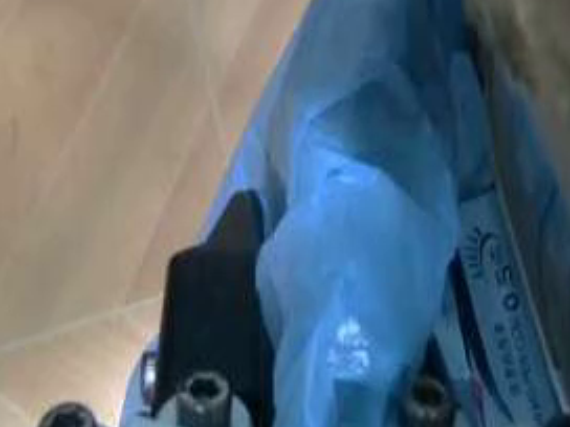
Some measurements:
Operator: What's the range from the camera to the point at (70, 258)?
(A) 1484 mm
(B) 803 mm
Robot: (B) 803 mm
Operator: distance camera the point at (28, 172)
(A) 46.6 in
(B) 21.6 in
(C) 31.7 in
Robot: (C) 31.7 in
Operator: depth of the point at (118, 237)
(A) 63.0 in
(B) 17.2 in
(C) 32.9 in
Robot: (C) 32.9 in
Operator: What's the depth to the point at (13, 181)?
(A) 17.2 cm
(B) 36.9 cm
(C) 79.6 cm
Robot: (C) 79.6 cm
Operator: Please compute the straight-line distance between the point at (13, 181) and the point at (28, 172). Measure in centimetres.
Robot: 2.0 cm
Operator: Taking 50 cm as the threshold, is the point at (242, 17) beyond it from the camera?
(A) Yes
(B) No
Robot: (A) Yes
